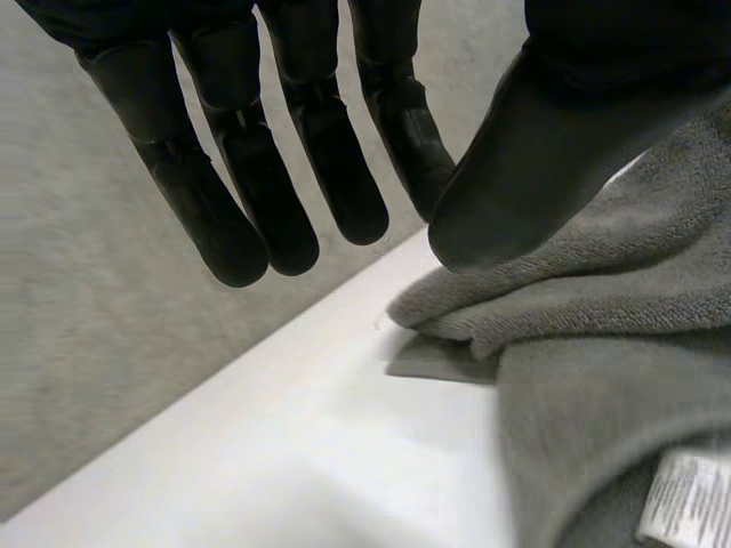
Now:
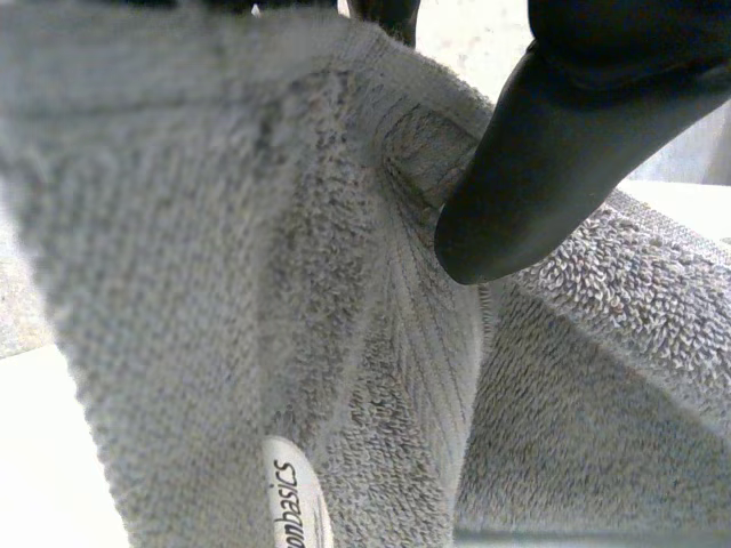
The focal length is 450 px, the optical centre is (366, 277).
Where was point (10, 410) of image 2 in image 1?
out of view
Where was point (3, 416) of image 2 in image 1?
out of view
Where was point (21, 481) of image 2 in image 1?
out of view
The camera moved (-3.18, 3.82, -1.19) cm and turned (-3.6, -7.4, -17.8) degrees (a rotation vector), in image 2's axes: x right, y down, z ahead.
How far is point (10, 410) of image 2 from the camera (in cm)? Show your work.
Same point in image 1: out of view, so can't triangulate
Depth by eye ≈ 40.6 cm
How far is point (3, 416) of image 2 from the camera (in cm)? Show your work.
Same point in image 1: out of view, so can't triangulate
Depth by eye ≈ 39.8 cm
